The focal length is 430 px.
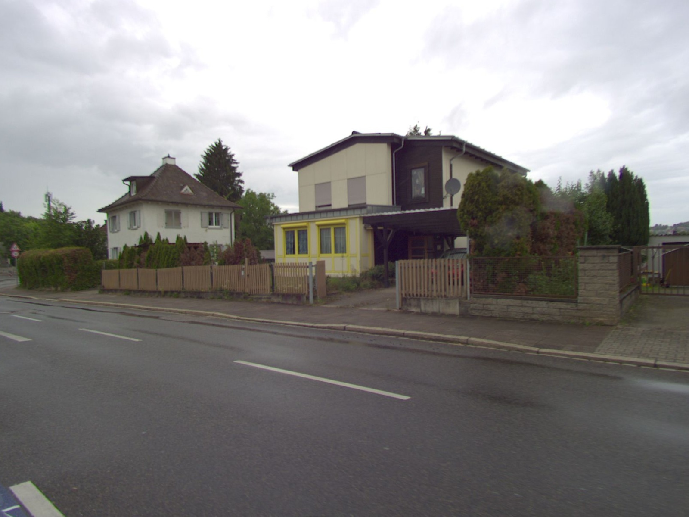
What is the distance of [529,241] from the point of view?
9.70 m

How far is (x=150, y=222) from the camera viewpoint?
31621 millimetres

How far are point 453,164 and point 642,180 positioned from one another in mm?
9230

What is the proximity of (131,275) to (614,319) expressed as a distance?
19.4 metres

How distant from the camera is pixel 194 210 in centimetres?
3424

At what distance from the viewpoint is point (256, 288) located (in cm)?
1457

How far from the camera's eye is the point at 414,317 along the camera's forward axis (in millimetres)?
10082

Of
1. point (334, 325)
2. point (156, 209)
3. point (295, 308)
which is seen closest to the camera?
point (334, 325)

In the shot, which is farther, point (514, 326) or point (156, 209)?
point (156, 209)

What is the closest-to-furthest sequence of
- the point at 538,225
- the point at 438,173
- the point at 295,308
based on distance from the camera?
the point at 538,225 → the point at 295,308 → the point at 438,173

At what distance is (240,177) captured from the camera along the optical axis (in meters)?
67.0

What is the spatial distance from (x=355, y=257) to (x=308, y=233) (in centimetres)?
328

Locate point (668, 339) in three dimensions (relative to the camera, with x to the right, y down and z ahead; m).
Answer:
(5.15, 1.25, 7.23)

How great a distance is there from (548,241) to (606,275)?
213cm

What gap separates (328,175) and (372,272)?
6696mm

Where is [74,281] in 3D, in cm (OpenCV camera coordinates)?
(-1635, 136, 2498)

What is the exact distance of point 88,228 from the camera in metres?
43.5

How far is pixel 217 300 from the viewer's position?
15387 mm

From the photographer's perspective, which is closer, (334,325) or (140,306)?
(334,325)

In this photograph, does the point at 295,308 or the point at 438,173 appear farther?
the point at 438,173

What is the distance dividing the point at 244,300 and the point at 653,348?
11.5 m

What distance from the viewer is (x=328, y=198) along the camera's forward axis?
24818 mm

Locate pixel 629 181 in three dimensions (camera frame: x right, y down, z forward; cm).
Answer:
(1413, -372, 2237)
